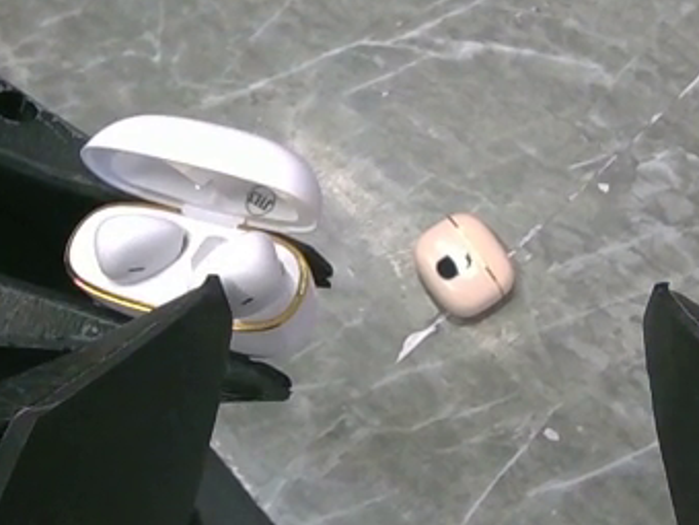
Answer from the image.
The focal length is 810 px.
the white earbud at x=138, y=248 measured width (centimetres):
2
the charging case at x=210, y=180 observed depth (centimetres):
17
